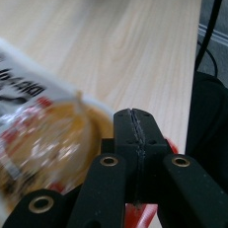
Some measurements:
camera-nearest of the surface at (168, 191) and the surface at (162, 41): The surface at (168, 191)
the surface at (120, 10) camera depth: 206 millimeters
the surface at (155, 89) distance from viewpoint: 172 millimeters
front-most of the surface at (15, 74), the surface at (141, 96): The surface at (15, 74)
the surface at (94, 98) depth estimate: 157 millimeters
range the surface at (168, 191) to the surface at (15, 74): 123 millimeters
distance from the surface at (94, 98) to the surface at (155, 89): 51 millimeters
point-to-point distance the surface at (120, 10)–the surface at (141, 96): 96 millimeters
